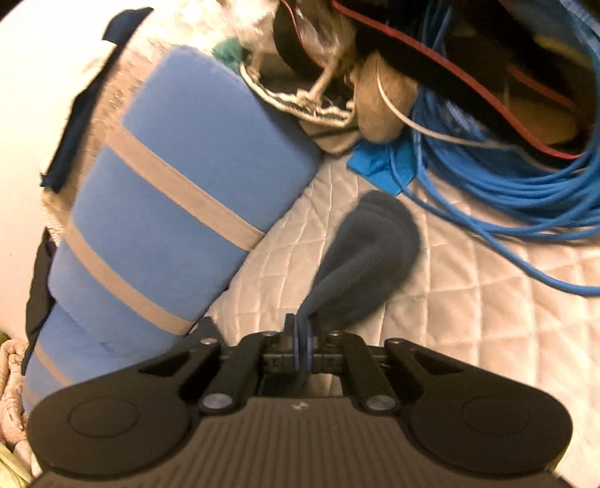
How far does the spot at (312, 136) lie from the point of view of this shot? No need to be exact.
39 centimetres, roughly.

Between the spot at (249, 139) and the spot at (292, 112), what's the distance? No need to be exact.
8 centimetres

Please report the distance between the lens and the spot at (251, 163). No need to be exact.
The spot at (251, 163) sits about 39 centimetres away.

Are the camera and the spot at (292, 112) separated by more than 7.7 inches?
yes

